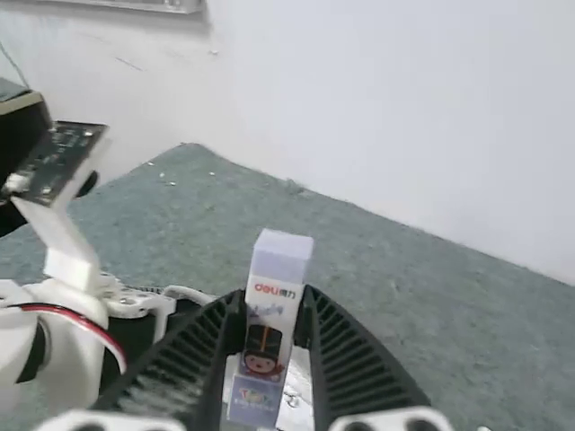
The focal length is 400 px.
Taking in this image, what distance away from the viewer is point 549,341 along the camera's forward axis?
14.85 inches

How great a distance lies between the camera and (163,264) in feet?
1.604

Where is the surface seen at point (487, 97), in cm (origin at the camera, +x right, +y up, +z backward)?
(19.5, 12.1, -41.3)

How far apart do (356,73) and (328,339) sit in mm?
449

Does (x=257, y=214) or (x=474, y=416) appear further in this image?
(x=257, y=214)

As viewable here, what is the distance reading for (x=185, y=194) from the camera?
592 millimetres

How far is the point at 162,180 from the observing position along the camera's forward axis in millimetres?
624

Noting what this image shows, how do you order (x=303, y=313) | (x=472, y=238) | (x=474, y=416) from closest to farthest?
1. (x=303, y=313)
2. (x=474, y=416)
3. (x=472, y=238)

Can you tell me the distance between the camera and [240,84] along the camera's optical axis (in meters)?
0.632

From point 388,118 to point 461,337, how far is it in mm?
263

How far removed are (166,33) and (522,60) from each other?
54.8 centimetres

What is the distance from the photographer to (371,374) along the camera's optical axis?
0.293 ft

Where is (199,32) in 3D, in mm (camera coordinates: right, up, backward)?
(-148, 285, -633)

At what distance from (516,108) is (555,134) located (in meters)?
0.044

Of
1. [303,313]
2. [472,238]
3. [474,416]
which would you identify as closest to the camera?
[303,313]

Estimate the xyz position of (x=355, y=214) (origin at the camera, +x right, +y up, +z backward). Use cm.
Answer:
(8.0, 0.3, -53.3)

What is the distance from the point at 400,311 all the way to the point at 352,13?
33.3 centimetres

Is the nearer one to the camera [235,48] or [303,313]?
[303,313]

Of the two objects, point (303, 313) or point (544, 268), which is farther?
point (544, 268)

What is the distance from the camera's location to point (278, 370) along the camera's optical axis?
0.129m

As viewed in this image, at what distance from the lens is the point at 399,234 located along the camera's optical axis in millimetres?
499

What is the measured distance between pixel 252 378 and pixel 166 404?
5.5cm

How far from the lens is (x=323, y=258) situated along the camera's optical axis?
47.7cm
